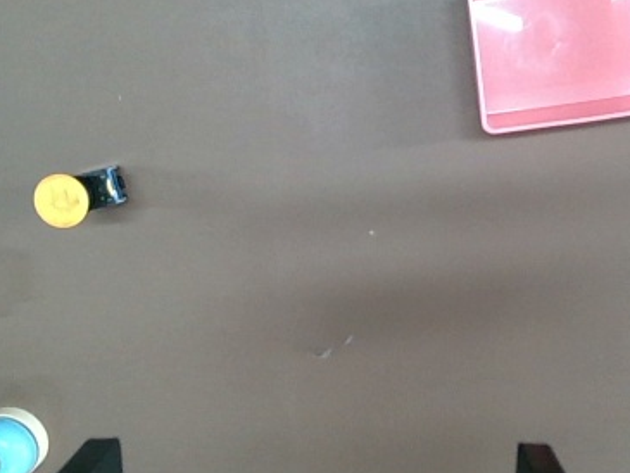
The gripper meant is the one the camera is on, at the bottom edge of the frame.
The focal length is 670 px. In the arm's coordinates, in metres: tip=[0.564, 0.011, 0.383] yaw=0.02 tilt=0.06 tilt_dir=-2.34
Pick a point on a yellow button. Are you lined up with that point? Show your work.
Yellow button: pixel (61, 197)
Spot straight below the gripper: (371, 216)
Offset right in the image ≈ -0.213 m
Offset up in the image ≈ 0.028 m
Image right, in the arm's axes = (cos(yaw), sin(yaw)) = (cos(0.02), sin(0.02)) = (1.000, 0.020)
Image up, in the arm's axes = (-sin(yaw), cos(yaw)) = (-0.020, 1.000)
Move = offset right × image right + offset up × image up = -0.213 × (1.000, 0.020) + 0.028 × (-0.020, 1.000) = (-0.214, 0.024) m
New position = tip + move = (0.564, 0.011) + (-0.214, 0.024) = (0.350, 0.035) m
Distance to move = √((-0.214)² + 0.024²) = 0.215 m
Lined up (within 0.02 m)? 0.215 ≥ 0.02, so no
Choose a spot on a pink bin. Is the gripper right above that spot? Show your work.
Pink bin: pixel (579, 37)
Spot straight below the gripper: (371, 216)
Offset right in the image ≈ 0.162 m
Offset up in the image ≈ 0.139 m
Image right, in the arm's axes = (cos(yaw), sin(yaw)) = (cos(0.02), sin(0.02)) = (1.000, 0.020)
Image up, in the arm's axes = (-sin(yaw), cos(yaw)) = (-0.020, 1.000)
Move = offset right × image right + offset up × image up = 0.162 × (1.000, 0.020) + 0.139 × (-0.020, 1.000) = (0.159, 0.142) m
New position = tip + move = (0.564, 0.011) + (0.159, 0.142) = (0.723, 0.153) m
Distance to move = √(0.159² + 0.142²) = 0.213 m
Lined up (within 0.02 m)? 0.213 ≥ 0.02, so no
